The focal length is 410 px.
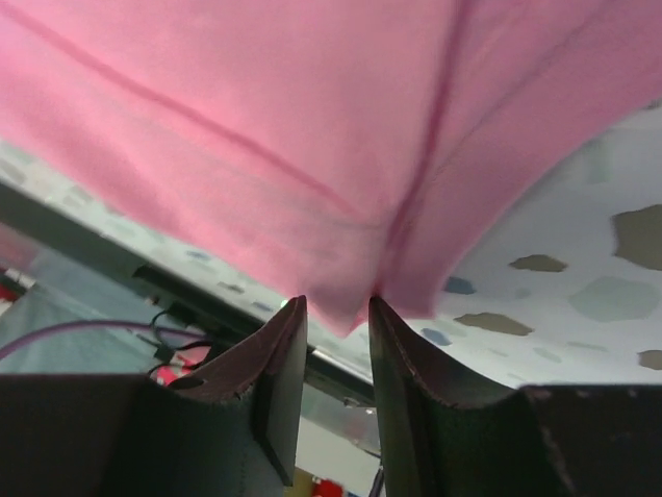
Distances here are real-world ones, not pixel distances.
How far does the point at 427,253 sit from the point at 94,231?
234 mm

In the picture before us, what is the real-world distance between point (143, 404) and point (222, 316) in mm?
257

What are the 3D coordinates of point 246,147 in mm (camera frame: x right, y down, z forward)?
(-22, -26, 107)

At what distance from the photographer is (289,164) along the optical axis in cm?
10.5

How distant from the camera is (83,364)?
2.857 feet

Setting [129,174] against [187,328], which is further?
[187,328]

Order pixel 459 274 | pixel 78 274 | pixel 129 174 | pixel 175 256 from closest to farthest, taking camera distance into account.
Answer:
1. pixel 459 274
2. pixel 129 174
3. pixel 175 256
4. pixel 78 274

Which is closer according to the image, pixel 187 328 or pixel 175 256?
pixel 175 256

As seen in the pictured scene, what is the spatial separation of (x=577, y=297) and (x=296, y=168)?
3.20 inches

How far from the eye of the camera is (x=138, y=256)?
0.271 meters

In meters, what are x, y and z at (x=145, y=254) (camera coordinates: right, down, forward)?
(-0.118, 0.004, 0.261)

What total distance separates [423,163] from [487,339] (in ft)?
0.306

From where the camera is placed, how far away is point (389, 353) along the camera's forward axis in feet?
0.300

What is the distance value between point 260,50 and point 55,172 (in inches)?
6.59

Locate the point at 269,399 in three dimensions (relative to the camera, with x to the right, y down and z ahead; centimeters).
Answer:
(-1.1, 2.6, 7.0)

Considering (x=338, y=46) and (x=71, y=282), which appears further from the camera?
(x=71, y=282)

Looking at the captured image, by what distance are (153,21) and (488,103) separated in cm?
6.8

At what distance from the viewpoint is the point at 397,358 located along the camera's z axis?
8.8 cm

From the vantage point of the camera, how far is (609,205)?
0.251ft

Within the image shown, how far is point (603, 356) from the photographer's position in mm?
127

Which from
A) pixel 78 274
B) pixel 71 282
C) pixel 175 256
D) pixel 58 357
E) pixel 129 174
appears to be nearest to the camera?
pixel 129 174

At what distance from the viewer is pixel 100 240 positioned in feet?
0.896

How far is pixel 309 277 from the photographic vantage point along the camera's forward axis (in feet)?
0.504
